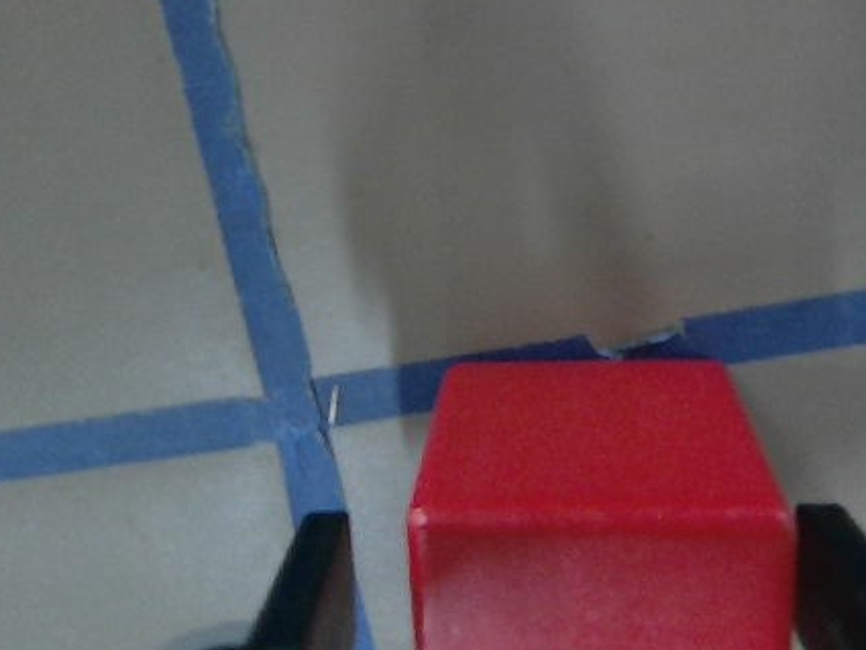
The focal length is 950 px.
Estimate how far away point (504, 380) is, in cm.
15.8
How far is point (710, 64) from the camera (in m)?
0.154
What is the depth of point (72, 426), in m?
0.176
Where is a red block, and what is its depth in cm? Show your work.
Location: (602, 520)
Edge pixels: (408, 527), (793, 527)
Size in pixels = 793 - 408 = 385 px
Actual size ≈ 4.8 cm
Depth = focal length * actual size / size in pixels = 950 * 4.8 / 385 = 11.8 cm
